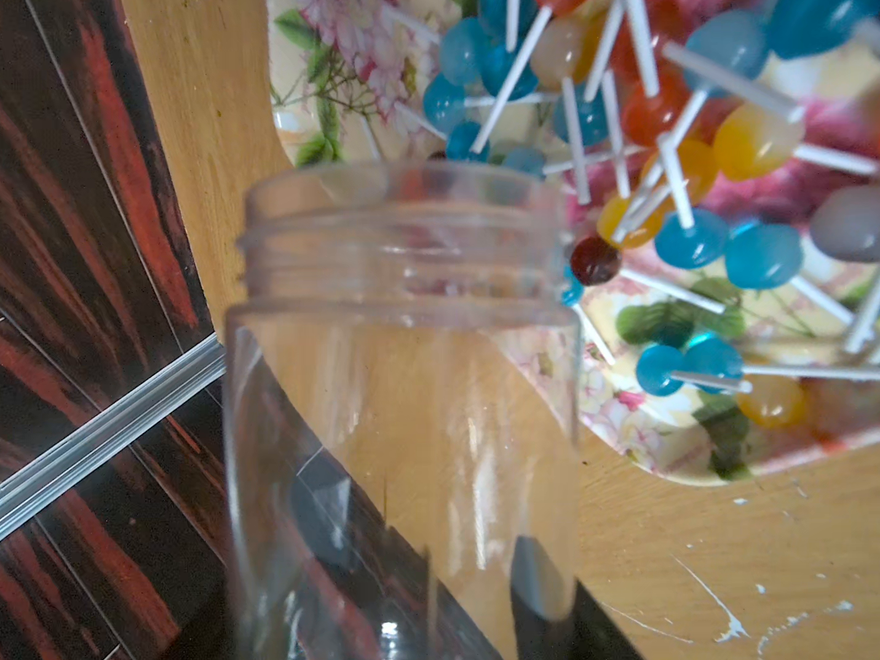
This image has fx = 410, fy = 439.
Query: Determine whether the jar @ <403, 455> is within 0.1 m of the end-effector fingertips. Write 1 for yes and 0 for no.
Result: 1
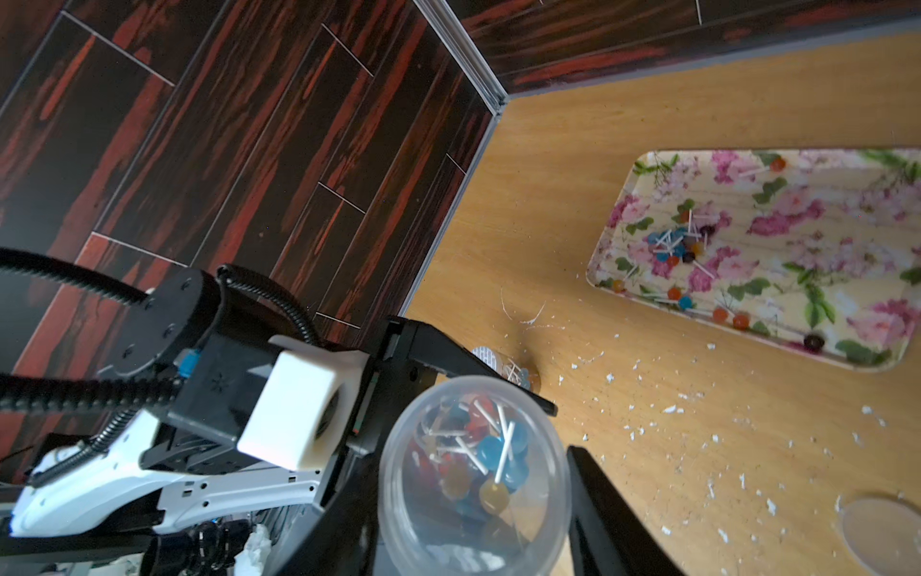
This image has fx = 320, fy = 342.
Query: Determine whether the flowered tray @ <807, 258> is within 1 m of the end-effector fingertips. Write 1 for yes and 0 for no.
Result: 1
